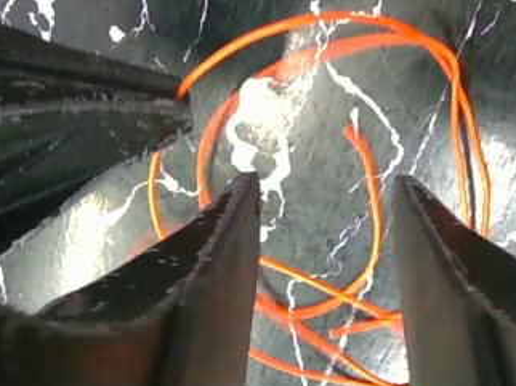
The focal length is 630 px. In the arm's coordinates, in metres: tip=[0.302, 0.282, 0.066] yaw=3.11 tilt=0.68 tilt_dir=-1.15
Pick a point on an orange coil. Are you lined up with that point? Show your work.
Orange coil: at (329, 50)
Going straight down, the gripper lands at: (384, 125)
Error right in the picture ~ -0.018 m
Error up in the picture ~ 0.023 m
Picture right, in the arm's axes = (cos(yaw), sin(yaw)) = (cos(3.11), sin(3.11)) = (-1.000, 0.032)
Picture up, in the arm's axes = (-sin(yaw), cos(yaw)) = (-0.032, -1.000)
Move = error right * picture right + error up * picture up = -0.018 * (-1.000, 0.032) + 0.023 * (-0.032, -1.000) = (0.017, -0.024) m
Target = tip + move = (0.302, 0.282) + (0.017, -0.024) = (0.319, 0.258) m
Distance to move = sqrt(0.017**2 + (-0.024)**2) = 0.029 m
Lined up (within 0.02 m)? 0.029 >= 0.02, so no
